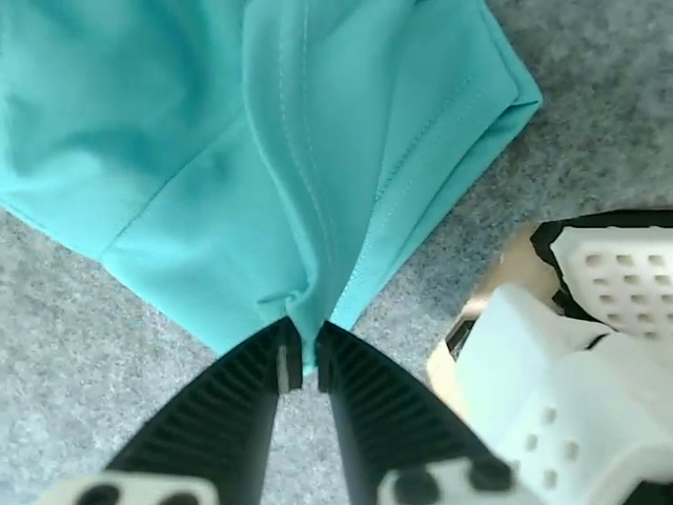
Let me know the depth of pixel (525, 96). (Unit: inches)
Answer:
5.8
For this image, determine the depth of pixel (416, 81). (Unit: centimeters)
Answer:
14.6
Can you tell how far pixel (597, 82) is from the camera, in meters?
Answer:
0.154
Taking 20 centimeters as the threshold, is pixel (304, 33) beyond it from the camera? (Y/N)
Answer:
N
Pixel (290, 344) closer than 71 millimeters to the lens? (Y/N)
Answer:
N
